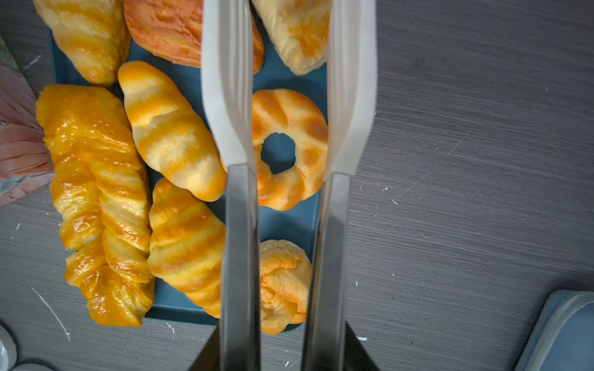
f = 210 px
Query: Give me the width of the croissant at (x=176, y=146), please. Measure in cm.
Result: 5.7 centimeters
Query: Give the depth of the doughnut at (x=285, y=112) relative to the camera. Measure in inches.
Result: 7.1 inches
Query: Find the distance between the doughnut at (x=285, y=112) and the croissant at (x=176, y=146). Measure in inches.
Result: 3.8 inches
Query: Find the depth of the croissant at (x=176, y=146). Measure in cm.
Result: 17.7 centimeters
